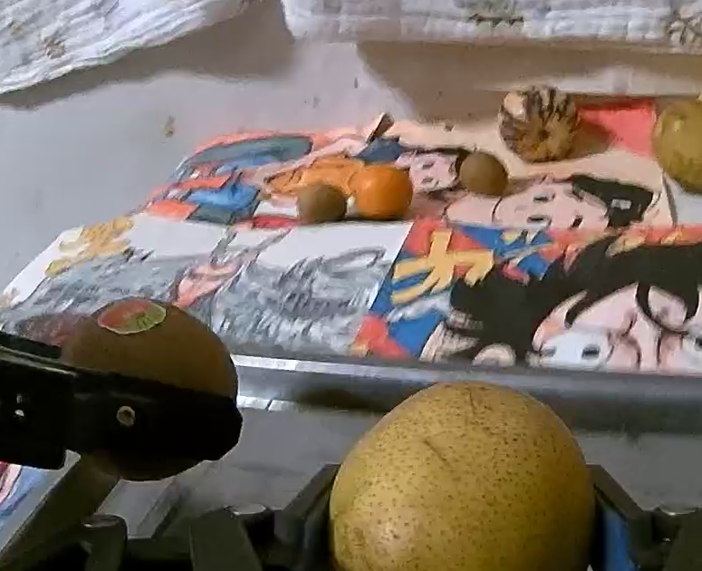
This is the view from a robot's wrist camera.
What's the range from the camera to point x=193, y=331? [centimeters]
20
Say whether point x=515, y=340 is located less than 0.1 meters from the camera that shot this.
No.
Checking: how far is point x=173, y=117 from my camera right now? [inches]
23
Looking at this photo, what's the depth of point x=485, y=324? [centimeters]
29
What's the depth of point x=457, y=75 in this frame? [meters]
0.46
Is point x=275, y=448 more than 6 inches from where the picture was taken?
Yes.
